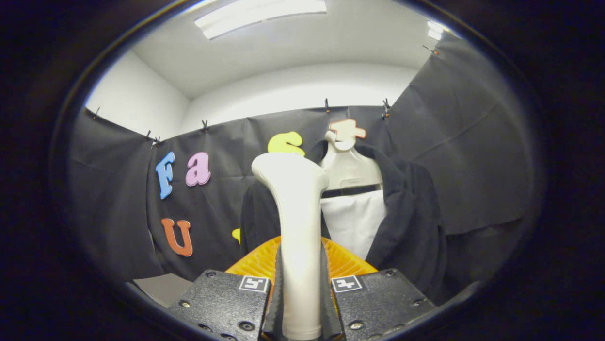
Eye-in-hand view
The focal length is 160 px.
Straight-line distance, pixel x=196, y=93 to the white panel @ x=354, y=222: 2113 millimetres.
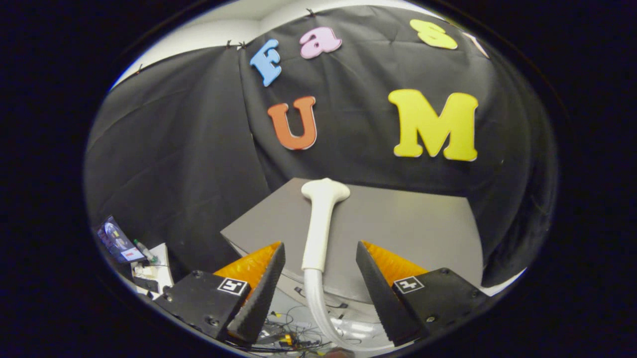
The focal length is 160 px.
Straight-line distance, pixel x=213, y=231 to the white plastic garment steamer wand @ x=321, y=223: 808 millimetres.
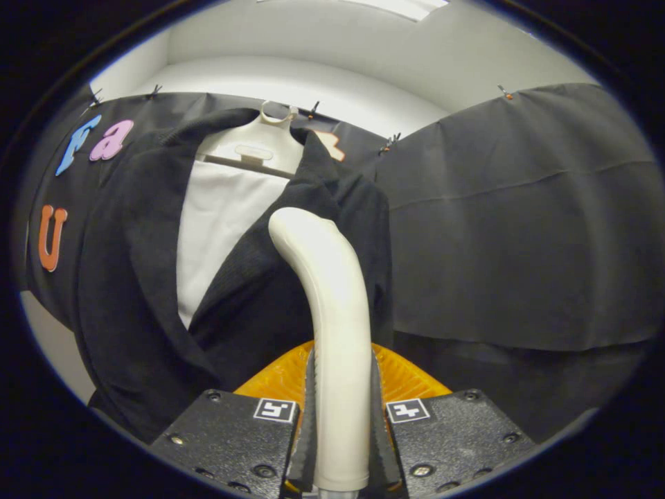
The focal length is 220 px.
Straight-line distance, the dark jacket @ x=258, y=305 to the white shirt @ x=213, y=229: 98 millimetres.
